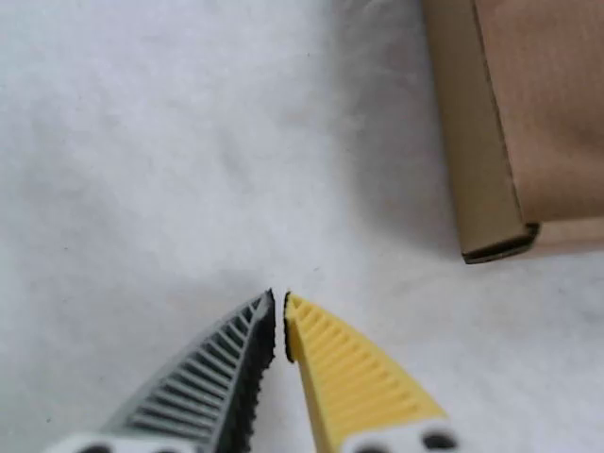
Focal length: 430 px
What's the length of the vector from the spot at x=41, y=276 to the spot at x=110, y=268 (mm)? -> 27mm
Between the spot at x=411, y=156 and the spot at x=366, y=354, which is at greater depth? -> The spot at x=411, y=156
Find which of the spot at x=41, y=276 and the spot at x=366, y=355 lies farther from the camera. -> The spot at x=41, y=276
